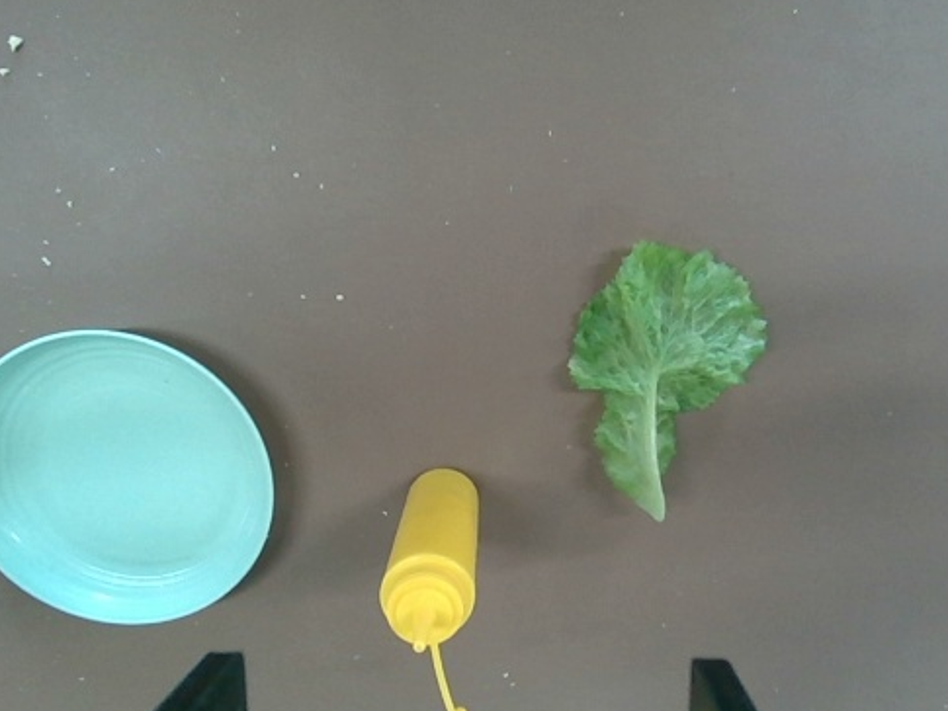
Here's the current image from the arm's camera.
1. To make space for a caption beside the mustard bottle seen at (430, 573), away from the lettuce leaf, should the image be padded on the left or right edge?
Left.
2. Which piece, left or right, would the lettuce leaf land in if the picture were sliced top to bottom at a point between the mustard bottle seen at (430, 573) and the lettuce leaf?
Right.
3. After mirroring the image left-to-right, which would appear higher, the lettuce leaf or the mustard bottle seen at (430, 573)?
The lettuce leaf.
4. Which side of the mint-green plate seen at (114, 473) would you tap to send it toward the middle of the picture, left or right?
Left.
